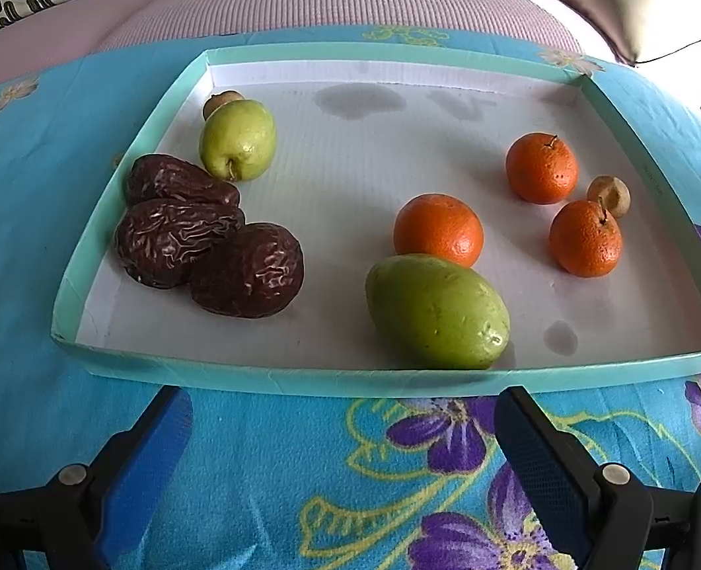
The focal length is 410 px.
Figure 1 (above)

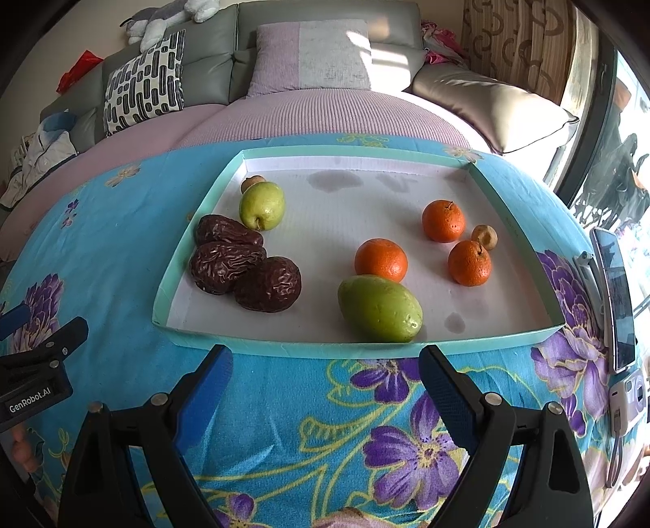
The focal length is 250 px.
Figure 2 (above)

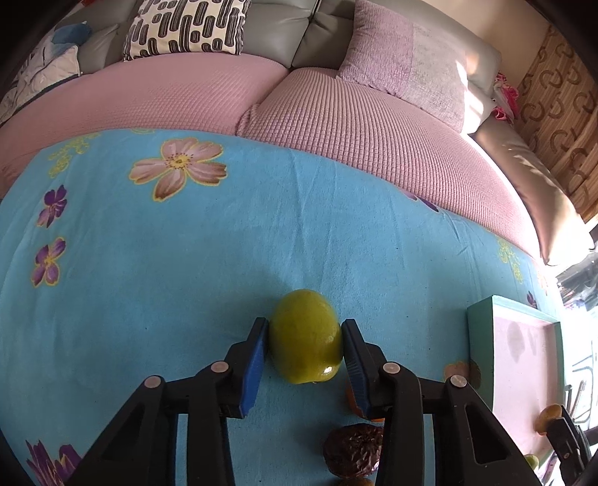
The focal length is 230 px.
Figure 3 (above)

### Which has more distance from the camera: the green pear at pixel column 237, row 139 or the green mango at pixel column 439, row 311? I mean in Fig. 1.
I'd go with the green pear.

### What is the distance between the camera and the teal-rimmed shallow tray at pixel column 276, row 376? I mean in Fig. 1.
Somewhere near 4.7 inches.

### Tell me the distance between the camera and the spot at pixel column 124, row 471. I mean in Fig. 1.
Estimated at 2.7 inches.

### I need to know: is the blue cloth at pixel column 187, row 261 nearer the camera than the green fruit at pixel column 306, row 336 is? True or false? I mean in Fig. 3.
False

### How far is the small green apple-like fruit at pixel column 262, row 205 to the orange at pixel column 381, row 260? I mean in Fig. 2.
3.9 inches

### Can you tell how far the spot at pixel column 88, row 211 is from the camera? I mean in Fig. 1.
The spot at pixel column 88, row 211 sits about 7.7 inches away.

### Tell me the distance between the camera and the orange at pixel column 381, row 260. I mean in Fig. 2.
It's roughly 6.1 inches from the lens.

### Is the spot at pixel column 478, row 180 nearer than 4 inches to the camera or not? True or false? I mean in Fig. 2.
False

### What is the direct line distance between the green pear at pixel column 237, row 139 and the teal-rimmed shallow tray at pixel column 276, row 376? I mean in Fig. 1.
About 4.5 inches apart.

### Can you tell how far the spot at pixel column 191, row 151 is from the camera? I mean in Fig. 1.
About 8.6 inches from the camera.

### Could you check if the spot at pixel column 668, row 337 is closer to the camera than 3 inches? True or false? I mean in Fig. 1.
False

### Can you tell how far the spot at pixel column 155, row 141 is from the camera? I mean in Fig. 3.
6.6 inches, roughly.

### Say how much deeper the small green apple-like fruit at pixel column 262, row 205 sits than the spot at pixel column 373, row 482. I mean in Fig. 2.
The gap is 3.4 inches.

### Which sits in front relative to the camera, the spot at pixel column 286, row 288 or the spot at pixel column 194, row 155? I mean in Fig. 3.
Looks like the spot at pixel column 286, row 288.

